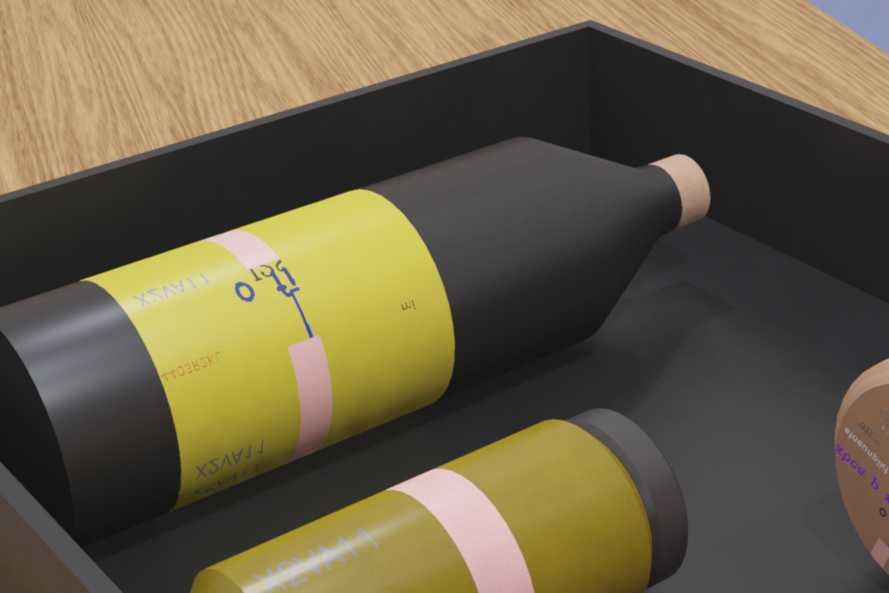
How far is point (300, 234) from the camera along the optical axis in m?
0.644

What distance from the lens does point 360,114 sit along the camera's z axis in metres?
0.809

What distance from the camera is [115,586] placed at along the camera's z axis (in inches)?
19.27

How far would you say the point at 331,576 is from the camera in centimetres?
50.3

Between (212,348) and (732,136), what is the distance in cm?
30.7

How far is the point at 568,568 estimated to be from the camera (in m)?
0.534

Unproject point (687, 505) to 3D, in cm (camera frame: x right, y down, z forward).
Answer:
(8.7, 7.5, 63.6)

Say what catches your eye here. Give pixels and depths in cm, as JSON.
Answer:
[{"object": "jar", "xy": [494, 523], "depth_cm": 52.7}]

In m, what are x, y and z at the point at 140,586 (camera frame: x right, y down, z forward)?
(-0.104, 0.099, 0.607)

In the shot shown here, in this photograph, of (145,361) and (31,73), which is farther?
(31,73)

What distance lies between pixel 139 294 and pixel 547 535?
0.565ft

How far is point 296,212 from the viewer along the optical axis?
0.663m

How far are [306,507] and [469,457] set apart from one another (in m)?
0.110

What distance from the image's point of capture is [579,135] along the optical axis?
895 millimetres

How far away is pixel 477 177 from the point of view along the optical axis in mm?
683

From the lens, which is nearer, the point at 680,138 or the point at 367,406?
the point at 367,406

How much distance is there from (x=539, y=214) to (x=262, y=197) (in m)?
0.165

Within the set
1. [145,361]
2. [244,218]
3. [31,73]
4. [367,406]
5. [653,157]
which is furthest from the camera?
[31,73]
